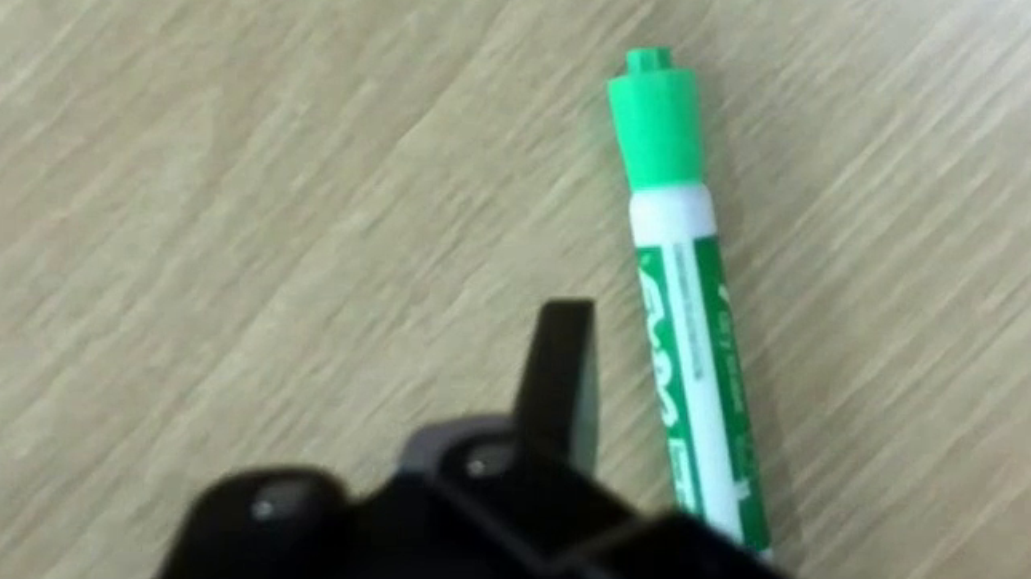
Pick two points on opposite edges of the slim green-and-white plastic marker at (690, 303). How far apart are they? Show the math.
True span ≈ 1.6 cm
Endpoints: (645, 311), (727, 297)
Apparent span = √((727 − 645)² + (311 − 297)²) = 83 px
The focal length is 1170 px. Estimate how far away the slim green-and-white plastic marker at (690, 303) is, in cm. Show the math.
Distance from the camera = focal length × true span ÷ apparent span = 1170 × 1.6 ÷ 83 = 22.6 cm
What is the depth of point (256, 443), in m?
0.24
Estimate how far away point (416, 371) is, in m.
0.24
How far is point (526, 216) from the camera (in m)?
0.24
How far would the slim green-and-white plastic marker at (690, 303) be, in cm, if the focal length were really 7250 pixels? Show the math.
Distance from the camera = focal length × true span ÷ apparent span = 7250 × 1.6 ÷ 83 = 139.8 cm
